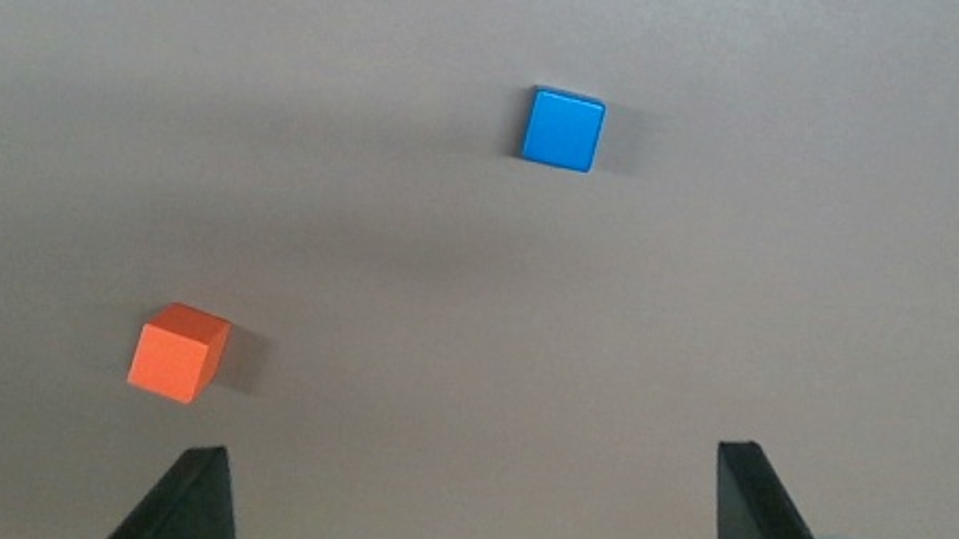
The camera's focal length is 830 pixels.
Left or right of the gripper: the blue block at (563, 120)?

right

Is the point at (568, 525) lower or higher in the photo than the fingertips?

Lower.

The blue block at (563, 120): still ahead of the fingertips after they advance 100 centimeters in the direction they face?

No.

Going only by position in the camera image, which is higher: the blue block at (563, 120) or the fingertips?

The blue block at (563, 120).

